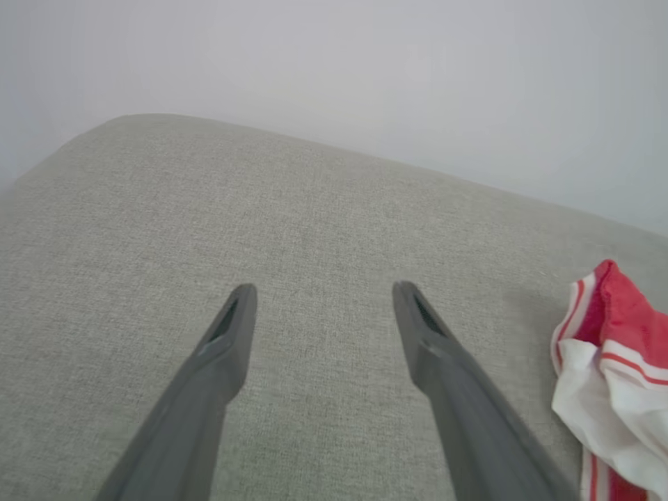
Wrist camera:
For my depth test, please say which of the point at column 133, row 95 and the point at column 407, row 252 is the farther object. Reply in plain English. Comparing the point at column 407, row 252 and the point at column 133, row 95, the more distant object is the point at column 133, row 95.
For my depth test, please say which of the point at column 33, row 312 and the point at column 125, row 49 is the farther object. Reply in plain English. Comparing the point at column 125, row 49 and the point at column 33, row 312, the more distant object is the point at column 125, row 49.
For my depth test, please say which of the point at column 152, row 149 and the point at column 282, row 88 is the farther object. Reply in plain English. Comparing the point at column 282, row 88 and the point at column 152, row 149, the more distant object is the point at column 282, row 88.
Please report the distance between the lens and the point at column 634, row 51. Reply in plain English. Looking through the camera, the point at column 634, row 51 is about 18 inches away.
